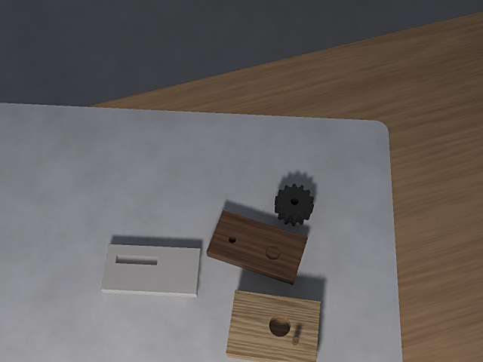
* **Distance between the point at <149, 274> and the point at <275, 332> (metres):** 0.15
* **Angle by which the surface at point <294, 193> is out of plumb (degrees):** 90
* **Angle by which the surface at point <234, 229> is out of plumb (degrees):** 90
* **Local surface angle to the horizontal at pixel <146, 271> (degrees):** 0
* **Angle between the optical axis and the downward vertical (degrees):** 26
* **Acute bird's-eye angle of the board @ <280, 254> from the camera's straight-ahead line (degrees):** 68
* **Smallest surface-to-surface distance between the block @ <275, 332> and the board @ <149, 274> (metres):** 0.04
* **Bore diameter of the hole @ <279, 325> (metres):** 0.02
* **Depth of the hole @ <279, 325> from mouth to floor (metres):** 0.02
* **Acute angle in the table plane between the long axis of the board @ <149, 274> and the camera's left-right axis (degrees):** 3
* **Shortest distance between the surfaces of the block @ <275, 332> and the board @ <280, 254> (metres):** 0.02
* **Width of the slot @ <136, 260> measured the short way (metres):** 0.01
